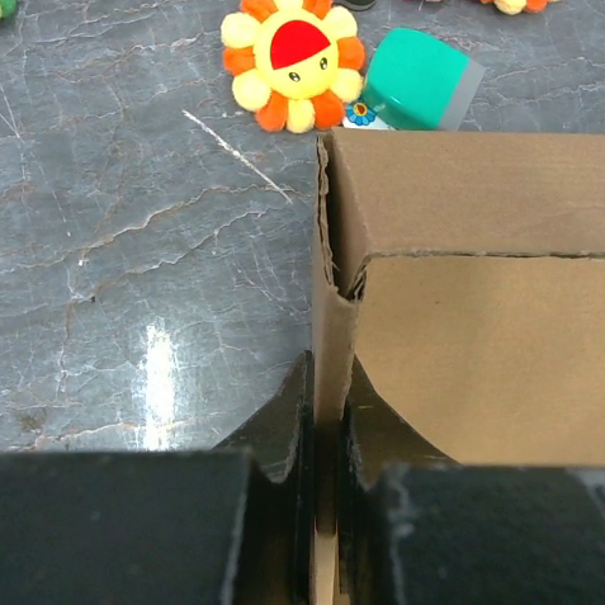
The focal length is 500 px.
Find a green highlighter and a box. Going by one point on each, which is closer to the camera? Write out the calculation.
Green highlighter: pixel (421, 84), depth ≈ 23.6 cm
Box: pixel (525, 288), depth ≈ 15.5 cm
Compare the depths: 15.5 < 23.6
Closer to the camera: box
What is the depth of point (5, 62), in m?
0.23
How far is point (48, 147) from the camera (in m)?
0.23
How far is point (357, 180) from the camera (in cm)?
9.6
